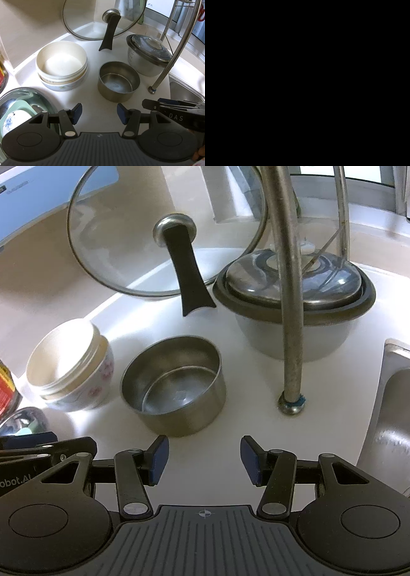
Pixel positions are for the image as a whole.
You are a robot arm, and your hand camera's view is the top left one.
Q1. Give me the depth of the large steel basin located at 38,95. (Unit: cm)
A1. Looks like 18.8 centimeters.

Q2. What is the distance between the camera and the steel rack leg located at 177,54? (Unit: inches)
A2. Looks like 7.3 inches.

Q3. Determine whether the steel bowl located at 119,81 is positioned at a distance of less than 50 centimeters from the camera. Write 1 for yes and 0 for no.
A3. 1

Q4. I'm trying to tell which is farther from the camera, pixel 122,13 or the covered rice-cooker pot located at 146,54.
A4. Pixel 122,13 is further away.

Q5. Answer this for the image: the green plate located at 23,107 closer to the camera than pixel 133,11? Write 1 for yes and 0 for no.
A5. 1

